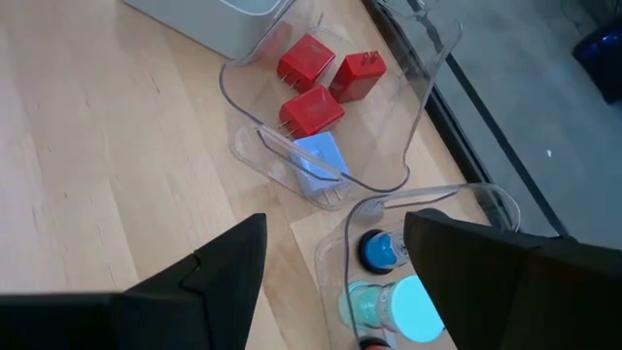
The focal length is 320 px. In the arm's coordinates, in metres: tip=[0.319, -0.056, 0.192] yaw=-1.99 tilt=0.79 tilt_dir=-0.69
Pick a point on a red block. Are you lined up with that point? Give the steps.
Red block: pixel (362, 69)
Going straight down, the gripper lands at: (262, 277)
Gap right in the picture ~ 0.088 m
Gap up in the picture ~ 0.215 m
Picture right, in the arm's axes = (cos(yaw), sin(yaw)) = (cos(-1.99), sin(-1.99)) = (-0.407, -0.913)
Picture up, in the arm's axes = (-sin(yaw), cos(yaw)) = (0.913, -0.407)
Move = gap right * picture right + gap up * picture up = 0.088 * (-0.407, -0.913) + 0.215 * (0.913, -0.407) = (0.160, -0.168) m
Goal = tip + move = (0.319, -0.056) + (0.160, -0.168) = (0.479, -0.224) m
Distance to move = sqrt(0.160**2 + (-0.168)**2) = 0.232 m
Lined up (within 0.02 m)? 0.232 >= 0.02, so no
